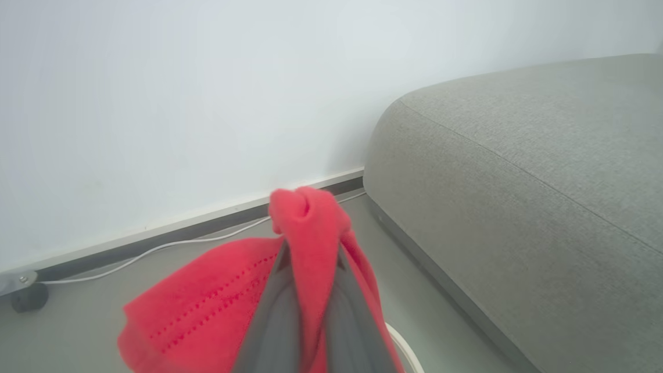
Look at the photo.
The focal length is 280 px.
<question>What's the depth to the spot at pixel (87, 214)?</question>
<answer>roughly 55.8 cm</answer>
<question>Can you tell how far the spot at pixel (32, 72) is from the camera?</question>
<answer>roughly 39.9 cm</answer>
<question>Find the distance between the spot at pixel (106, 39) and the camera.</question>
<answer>roughly 42.6 cm</answer>
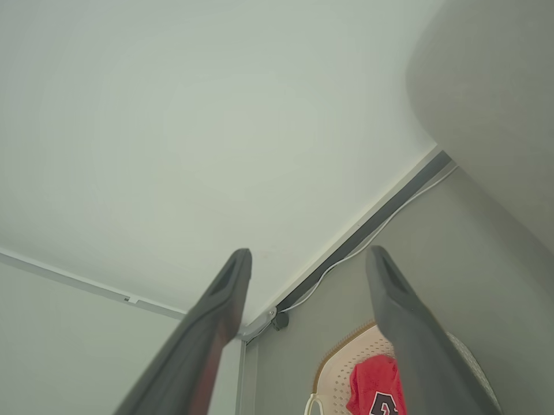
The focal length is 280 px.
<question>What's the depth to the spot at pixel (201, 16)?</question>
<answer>roughly 56.7 cm</answer>
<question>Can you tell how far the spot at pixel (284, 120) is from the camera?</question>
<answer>roughly 68.0 cm</answer>
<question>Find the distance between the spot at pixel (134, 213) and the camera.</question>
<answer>roughly 81.5 cm</answer>
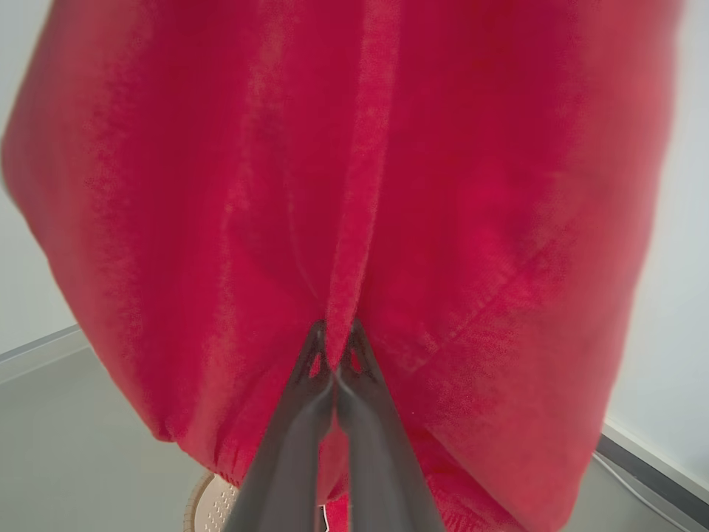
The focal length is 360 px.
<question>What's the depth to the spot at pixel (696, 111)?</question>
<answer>roughly 44.1 cm</answer>
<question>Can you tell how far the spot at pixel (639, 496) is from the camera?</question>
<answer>roughly 60.3 cm</answer>
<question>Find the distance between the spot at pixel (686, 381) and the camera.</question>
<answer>roughly 52.9 cm</answer>
